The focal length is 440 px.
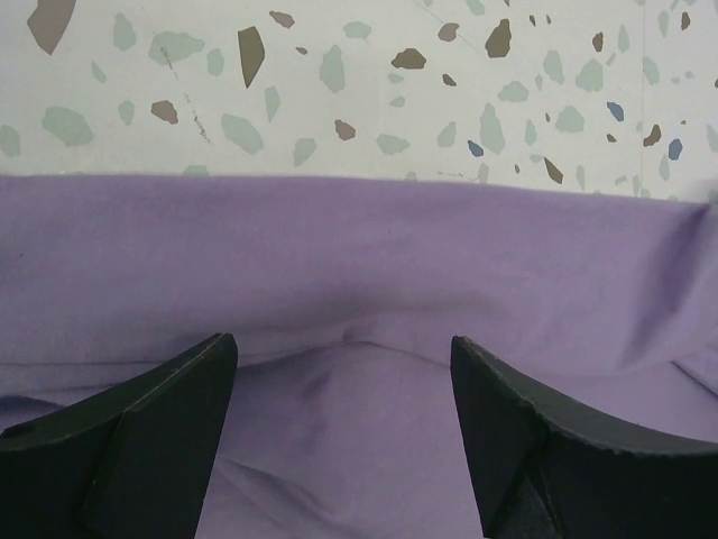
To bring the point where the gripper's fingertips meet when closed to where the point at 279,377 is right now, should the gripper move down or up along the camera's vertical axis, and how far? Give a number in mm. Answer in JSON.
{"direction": "down", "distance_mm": 23}

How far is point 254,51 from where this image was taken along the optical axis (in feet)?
0.631

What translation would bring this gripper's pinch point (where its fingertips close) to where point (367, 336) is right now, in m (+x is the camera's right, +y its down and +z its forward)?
(0.009, 0.006, 0.064)

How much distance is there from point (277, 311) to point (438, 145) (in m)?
0.116

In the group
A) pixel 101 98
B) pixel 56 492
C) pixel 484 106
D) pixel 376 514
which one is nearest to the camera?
pixel 56 492

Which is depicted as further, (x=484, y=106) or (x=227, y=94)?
(x=484, y=106)

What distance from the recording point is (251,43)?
19.2 cm

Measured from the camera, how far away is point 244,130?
0.191 m

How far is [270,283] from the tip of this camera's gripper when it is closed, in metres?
0.062

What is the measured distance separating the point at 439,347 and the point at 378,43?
15.5cm

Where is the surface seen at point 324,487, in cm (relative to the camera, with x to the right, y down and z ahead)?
(-2.0, 10.1, 20.5)

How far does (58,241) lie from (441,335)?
0.571 ft

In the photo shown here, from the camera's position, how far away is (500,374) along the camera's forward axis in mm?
106

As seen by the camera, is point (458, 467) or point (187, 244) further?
point (458, 467)

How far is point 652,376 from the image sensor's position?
0.275 meters

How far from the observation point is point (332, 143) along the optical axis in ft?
0.674

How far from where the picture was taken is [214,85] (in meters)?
0.187

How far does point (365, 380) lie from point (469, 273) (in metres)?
0.078

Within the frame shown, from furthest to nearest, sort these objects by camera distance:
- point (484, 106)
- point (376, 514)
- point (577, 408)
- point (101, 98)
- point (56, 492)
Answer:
point (484, 106), point (376, 514), point (101, 98), point (577, 408), point (56, 492)

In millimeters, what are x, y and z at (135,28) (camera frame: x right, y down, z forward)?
(-94, -99, 176)

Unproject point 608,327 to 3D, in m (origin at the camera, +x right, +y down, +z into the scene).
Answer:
(0.140, 0.031, 0.250)

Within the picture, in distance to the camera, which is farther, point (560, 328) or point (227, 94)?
point (560, 328)

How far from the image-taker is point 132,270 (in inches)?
6.95

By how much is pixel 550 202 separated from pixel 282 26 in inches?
6.65

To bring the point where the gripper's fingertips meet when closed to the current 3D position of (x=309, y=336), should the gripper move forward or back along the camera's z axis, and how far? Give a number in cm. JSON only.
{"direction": "forward", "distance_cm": 5.4}

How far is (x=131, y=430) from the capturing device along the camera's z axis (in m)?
0.081

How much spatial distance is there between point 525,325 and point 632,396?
0.099 metres
